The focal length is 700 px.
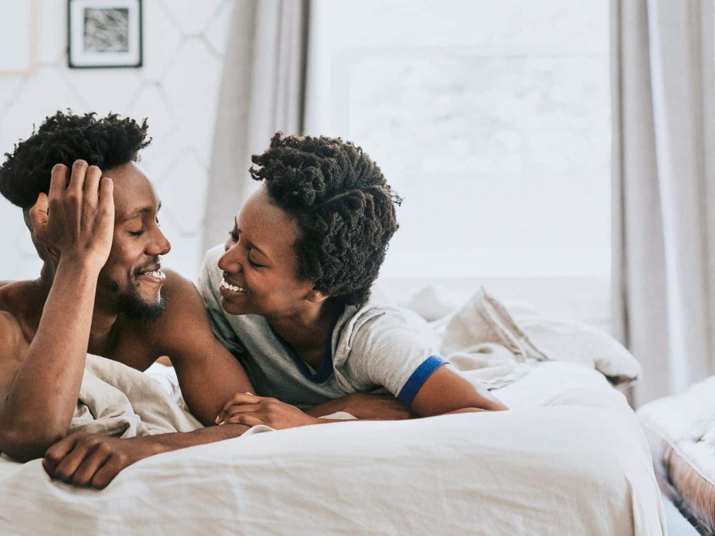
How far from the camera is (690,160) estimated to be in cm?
287

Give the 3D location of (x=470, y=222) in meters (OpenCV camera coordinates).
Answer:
(0.54, -0.21, 3.33)

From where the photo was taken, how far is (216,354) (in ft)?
4.90

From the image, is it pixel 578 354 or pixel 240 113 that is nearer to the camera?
pixel 578 354

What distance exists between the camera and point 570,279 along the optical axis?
3137 mm

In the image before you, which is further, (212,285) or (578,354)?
(578,354)

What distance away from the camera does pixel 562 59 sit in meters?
3.31

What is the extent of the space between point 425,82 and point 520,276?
1037 mm

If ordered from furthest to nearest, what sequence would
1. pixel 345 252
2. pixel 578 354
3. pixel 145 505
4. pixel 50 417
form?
pixel 578 354 → pixel 345 252 → pixel 50 417 → pixel 145 505

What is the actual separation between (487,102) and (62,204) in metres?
2.51

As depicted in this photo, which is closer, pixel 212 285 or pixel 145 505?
pixel 145 505

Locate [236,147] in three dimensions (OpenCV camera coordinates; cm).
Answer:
(-55, -54, 319)

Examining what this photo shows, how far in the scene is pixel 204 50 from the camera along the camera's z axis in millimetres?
3329

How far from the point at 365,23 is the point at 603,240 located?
1540mm

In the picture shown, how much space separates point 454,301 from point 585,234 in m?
1.07

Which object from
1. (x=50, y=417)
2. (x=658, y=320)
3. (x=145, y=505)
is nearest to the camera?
(x=145, y=505)

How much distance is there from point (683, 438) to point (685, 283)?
121cm

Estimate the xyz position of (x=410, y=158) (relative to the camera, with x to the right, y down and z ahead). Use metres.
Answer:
(0.26, -0.53, 3.38)

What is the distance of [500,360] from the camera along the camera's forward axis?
188cm

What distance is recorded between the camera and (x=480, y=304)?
2.10 m

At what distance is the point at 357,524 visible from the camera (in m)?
0.89

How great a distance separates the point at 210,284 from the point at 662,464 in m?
1.27

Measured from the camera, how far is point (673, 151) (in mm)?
2873
